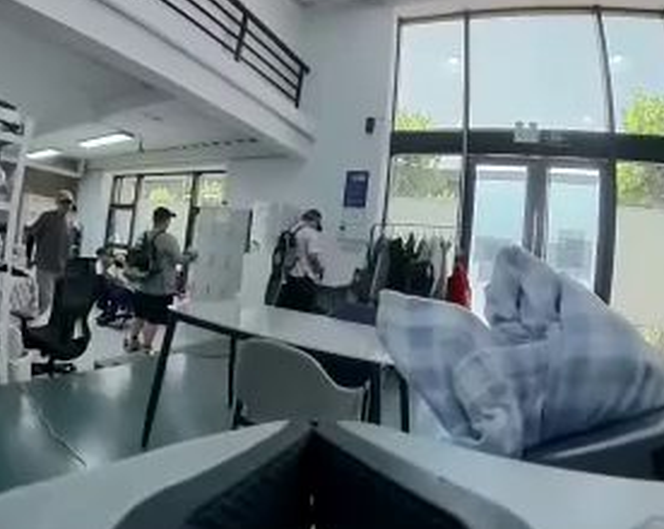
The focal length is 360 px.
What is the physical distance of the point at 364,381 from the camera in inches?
50.47

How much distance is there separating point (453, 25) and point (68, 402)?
5633 mm

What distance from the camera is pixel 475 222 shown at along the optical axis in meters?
4.028

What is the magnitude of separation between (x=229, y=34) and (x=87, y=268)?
2.688m

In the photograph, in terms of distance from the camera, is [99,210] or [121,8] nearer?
[121,8]

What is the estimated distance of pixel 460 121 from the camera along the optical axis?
13.377 feet

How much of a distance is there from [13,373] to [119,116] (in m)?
3.026

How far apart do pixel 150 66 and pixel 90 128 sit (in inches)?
96.36

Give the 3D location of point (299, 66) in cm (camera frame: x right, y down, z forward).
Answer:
(-41.2, -268.9, 448.6)

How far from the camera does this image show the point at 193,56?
2.618 metres

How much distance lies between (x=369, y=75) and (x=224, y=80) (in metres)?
2.063

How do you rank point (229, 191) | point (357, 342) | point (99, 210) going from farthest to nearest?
point (99, 210) > point (229, 191) > point (357, 342)

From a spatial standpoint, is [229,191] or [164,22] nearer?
[164,22]

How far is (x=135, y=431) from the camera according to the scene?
67.15 inches

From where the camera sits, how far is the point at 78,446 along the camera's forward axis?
4.661 feet

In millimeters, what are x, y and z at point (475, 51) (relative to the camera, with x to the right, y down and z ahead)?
(1847, -2661, 4031)

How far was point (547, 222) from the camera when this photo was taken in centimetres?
370.6

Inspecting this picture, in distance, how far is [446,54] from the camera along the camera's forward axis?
4175mm

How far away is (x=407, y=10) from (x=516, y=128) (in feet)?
7.179

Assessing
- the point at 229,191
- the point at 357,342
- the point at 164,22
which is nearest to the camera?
the point at 357,342

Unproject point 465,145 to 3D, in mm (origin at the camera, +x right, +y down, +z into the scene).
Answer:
(1581, -1383, 4027)

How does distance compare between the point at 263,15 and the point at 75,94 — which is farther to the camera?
the point at 263,15

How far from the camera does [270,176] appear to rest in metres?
4.820
